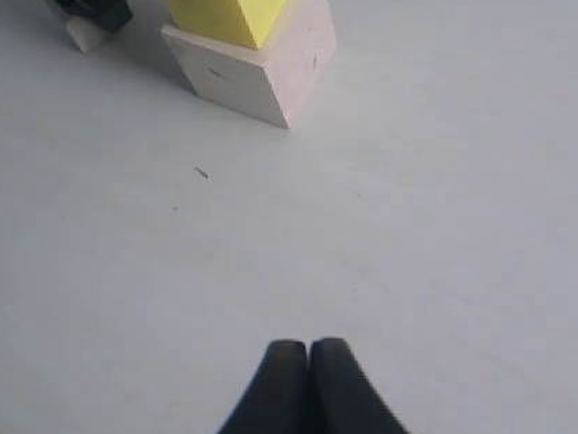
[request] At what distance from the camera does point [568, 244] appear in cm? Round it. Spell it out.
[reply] forty-one centimetres
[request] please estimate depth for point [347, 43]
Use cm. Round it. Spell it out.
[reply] fifty-one centimetres
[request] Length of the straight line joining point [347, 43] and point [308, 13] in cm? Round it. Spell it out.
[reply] seven centimetres
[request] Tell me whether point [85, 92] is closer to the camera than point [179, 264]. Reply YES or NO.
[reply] NO
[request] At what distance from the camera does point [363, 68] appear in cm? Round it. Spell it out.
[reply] fifty centimetres
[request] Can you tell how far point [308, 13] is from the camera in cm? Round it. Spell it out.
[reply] forty-four centimetres
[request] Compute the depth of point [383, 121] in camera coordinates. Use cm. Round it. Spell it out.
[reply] forty-eight centimetres
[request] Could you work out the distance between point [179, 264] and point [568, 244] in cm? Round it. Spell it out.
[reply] twenty-five centimetres
